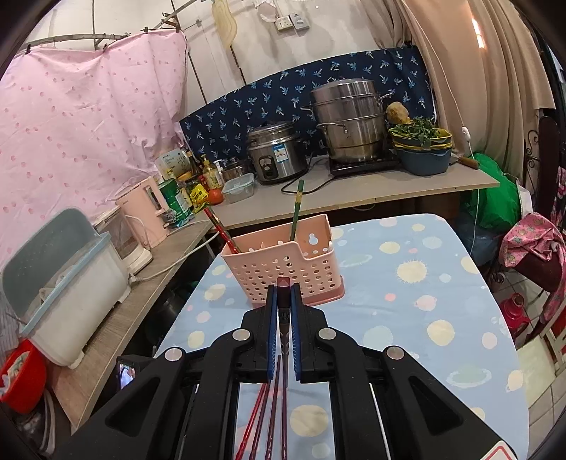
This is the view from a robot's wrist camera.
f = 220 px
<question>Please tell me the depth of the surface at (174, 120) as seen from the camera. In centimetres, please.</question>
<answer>About 107.7 centimetres.</answer>
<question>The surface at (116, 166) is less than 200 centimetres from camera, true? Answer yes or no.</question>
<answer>yes</answer>
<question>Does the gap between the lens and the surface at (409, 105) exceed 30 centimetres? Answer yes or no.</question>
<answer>yes</answer>
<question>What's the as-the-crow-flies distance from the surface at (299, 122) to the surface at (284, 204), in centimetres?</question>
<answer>About 58.1 centimetres apart.</answer>
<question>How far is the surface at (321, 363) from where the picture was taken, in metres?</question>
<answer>0.065 metres or so.</answer>
